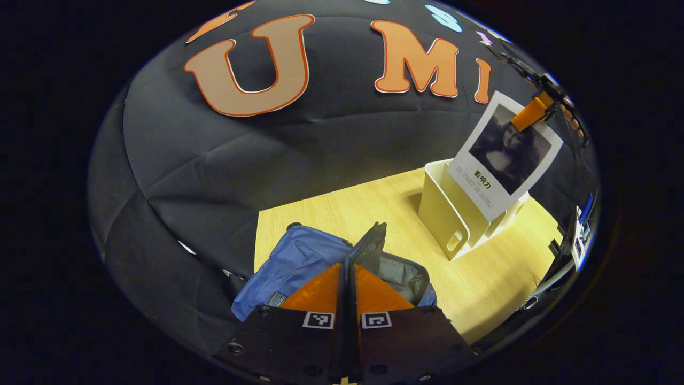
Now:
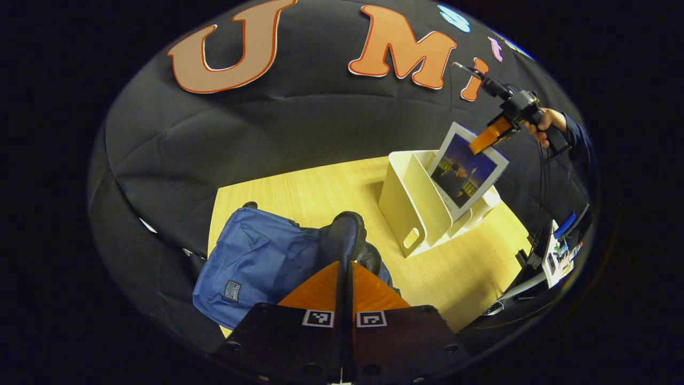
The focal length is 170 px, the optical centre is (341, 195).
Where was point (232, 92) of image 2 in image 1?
[270, 115]
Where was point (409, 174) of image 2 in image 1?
[444, 182]
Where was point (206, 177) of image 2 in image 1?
[246, 200]
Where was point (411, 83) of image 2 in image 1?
[431, 95]
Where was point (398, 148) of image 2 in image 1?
[430, 159]
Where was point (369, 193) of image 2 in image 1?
[408, 205]
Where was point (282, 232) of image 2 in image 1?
[335, 251]
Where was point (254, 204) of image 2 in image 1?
[299, 224]
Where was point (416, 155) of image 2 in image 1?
[448, 163]
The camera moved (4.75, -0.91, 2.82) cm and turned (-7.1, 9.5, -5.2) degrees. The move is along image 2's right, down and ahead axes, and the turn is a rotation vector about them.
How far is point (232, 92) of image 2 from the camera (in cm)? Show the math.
Match in image 1: (270, 115)
Lens distortion: too large to triangulate
Depth ≈ 28.3 cm
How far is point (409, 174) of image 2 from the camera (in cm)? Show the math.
Match in image 1: (444, 182)
Lens distortion: too large to triangulate
Depth ≈ 50.7 cm
